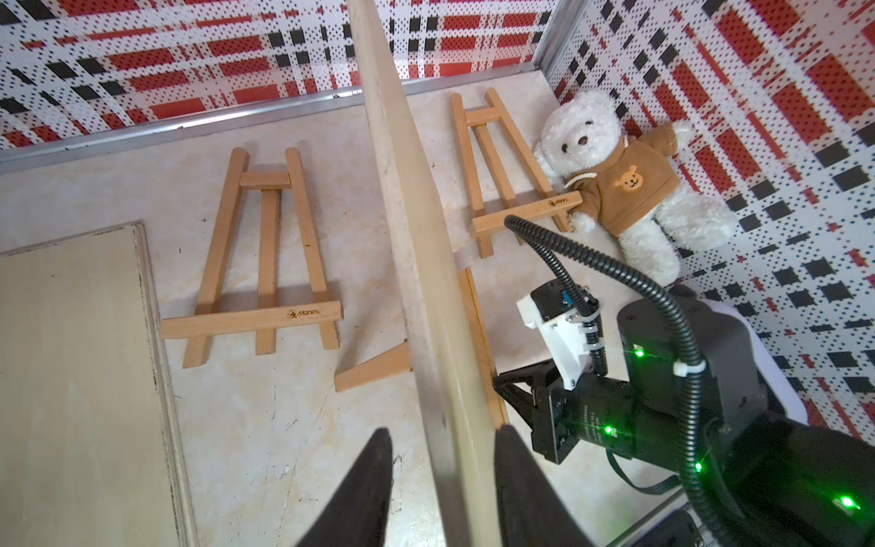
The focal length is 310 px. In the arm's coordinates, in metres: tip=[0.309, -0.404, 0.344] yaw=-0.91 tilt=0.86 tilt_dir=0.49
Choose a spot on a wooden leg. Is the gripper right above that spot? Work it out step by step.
Wooden leg: at (229, 203)
Spot straight below the gripper: (442, 444)
Error right in the picture: about -0.232 m
Error up in the picture: about 0.239 m
Picture right, in the arm's axes = (cos(yaw), sin(yaw)) = (cos(-0.91), sin(-0.91)) = (0.614, -0.790)
Picture up, in the arm's axes = (-sin(yaw), cos(yaw)) = (0.790, 0.614)
Move = error right * picture right + error up * picture up = -0.232 * (0.614, -0.790) + 0.239 * (0.790, 0.614) = (0.046, 0.330) m
Goal = tip + move = (0.309, -0.404) + (0.046, 0.330) = (0.355, -0.074) m
Length of the move = sqrt(0.046^2 + 0.330^2) = 0.333 m
Lined up (within 0.02 m)? 0.333 >= 0.02, so no
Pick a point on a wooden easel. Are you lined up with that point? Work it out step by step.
Wooden easel: at (208, 323)
Spot straight below the gripper: (442, 444)
Error right in the picture: about -0.216 m
Error up in the picture: about 0.087 m
Picture right, in the arm's axes = (cos(yaw), sin(yaw)) = (cos(-0.91), sin(-0.91)) = (0.614, -0.790)
Picture up, in the arm's axes = (-sin(yaw), cos(yaw)) = (0.790, 0.614)
Move = error right * picture right + error up * picture up = -0.216 * (0.614, -0.790) + 0.087 * (0.790, 0.614) = (-0.064, 0.224) m
Goal = tip + move = (0.309, -0.404) + (-0.064, 0.224) = (0.245, -0.180) m
Length of the move = sqrt((-0.064)^2 + 0.224^2) = 0.233 m
Lined up (within 0.02 m)? 0.233 >= 0.02, so no
